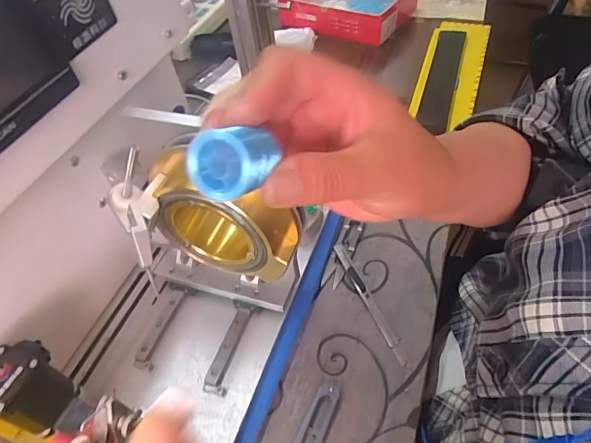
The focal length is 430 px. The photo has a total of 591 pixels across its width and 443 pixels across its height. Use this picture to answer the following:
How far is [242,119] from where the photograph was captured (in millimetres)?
172

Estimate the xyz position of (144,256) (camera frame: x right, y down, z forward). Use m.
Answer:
(-0.098, 0.023, 0.284)

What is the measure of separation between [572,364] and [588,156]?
172mm

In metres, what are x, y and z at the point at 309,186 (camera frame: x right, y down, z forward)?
(0.006, -0.014, 0.180)

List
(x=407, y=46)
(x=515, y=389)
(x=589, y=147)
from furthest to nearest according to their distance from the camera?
(x=407, y=46)
(x=589, y=147)
(x=515, y=389)

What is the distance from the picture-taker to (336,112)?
0.208m

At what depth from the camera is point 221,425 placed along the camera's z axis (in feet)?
1.138

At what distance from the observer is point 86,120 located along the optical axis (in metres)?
0.326

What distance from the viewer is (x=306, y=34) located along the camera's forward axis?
0.737 meters

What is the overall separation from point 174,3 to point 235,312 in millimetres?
293

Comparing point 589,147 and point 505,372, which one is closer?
point 505,372

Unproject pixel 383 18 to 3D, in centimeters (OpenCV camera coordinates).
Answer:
(14.1, -32.4, 68.2)

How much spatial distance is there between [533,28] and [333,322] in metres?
1.017

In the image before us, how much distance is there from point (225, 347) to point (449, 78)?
0.529m

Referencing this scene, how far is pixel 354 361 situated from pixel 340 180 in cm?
25.6

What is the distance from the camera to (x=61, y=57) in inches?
11.54

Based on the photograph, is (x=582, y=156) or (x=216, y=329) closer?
(x=582, y=156)

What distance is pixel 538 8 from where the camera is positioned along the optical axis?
1.631m

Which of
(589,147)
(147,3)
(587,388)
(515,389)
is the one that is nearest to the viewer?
(587,388)

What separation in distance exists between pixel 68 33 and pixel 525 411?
369mm

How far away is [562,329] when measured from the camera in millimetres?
220

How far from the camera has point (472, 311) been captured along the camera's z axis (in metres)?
0.405

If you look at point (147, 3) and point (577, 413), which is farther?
point (147, 3)
